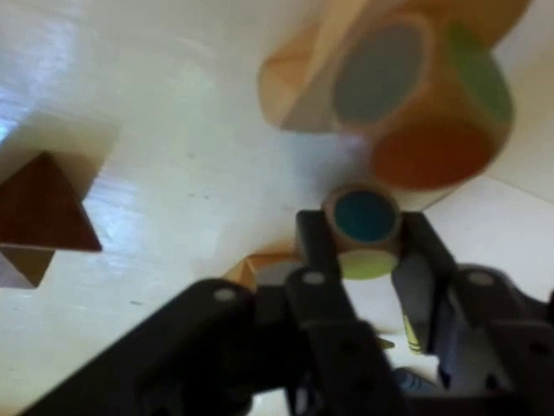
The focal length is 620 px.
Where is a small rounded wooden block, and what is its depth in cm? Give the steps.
Pixel: (363, 214)
Edge pixels: (354, 185), (381, 276)
Size in pixels = √((381 − 354)² + (276 − 185)²) = 95 px
Actual size ≈ 2.5 cm
Distance = focal length × actual size / size in pixels = 620 × 2.5 / 95 = 16.3 cm
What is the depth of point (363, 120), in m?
0.083
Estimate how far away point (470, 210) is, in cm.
17.5
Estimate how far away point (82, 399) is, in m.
0.091
